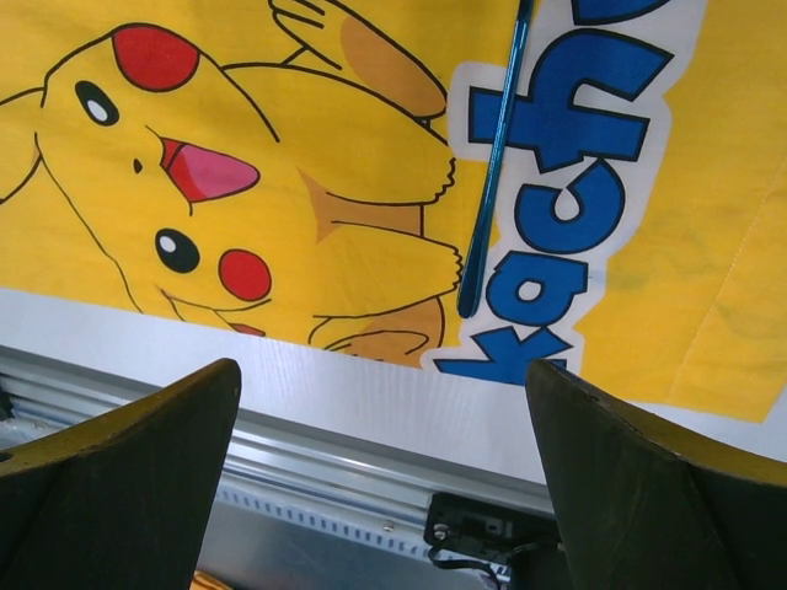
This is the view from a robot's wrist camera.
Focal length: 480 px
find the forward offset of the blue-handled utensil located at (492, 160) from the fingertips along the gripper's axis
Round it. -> Something like 9 centimeters.
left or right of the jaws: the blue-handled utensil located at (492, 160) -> Right!
